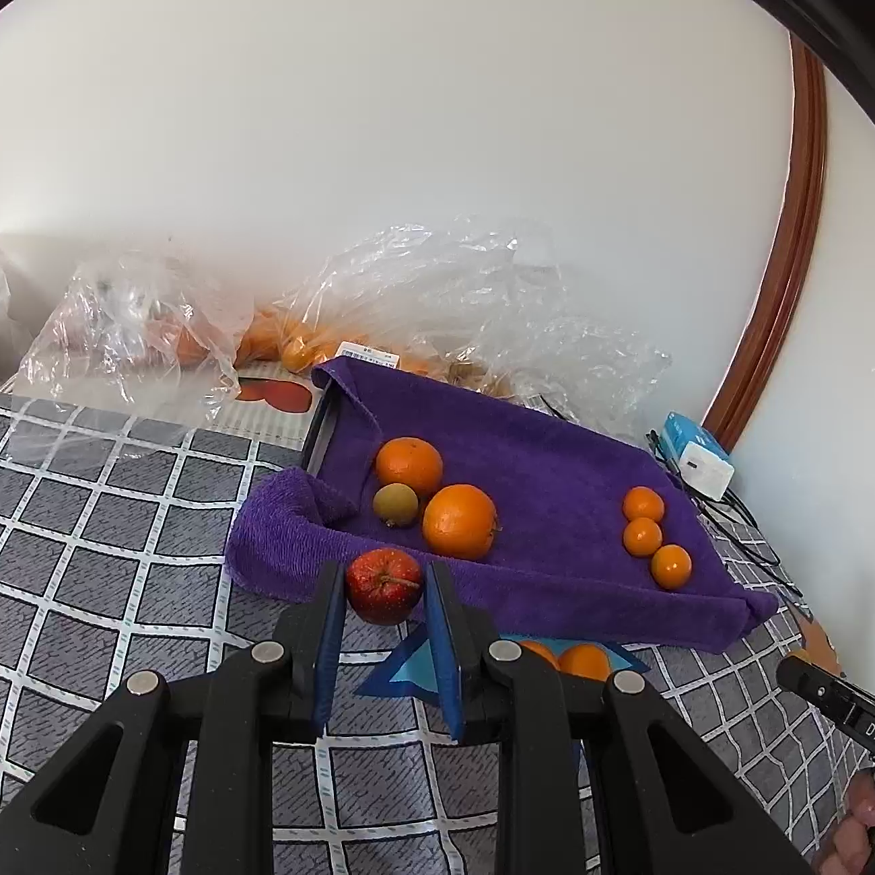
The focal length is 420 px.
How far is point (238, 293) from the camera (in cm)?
34.2
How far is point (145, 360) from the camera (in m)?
0.25
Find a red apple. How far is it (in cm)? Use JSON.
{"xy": [384, 584], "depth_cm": 10.8}
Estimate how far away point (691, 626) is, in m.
0.20
